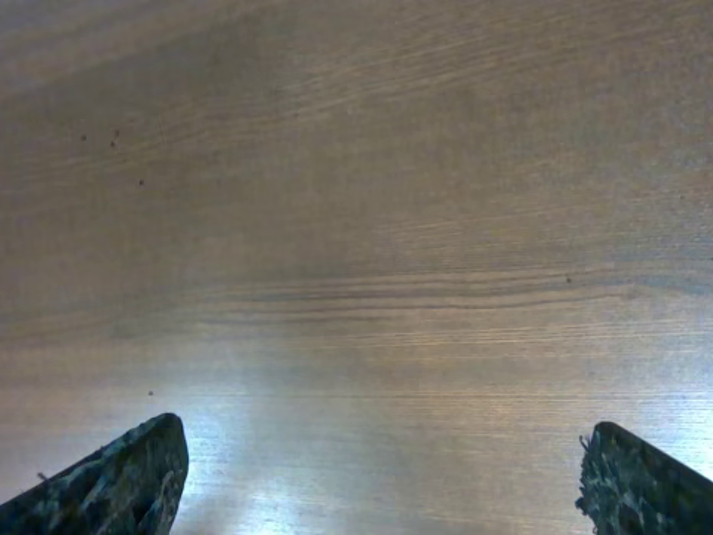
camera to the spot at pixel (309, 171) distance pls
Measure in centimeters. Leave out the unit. 41.5
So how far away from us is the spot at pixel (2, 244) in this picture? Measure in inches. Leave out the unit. 22.7
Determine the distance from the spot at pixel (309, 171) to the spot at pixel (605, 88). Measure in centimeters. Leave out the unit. 23.6
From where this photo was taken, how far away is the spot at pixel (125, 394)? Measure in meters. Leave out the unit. 0.525
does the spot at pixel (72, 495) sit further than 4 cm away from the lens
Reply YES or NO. YES
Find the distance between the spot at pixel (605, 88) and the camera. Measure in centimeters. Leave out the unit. 32.0
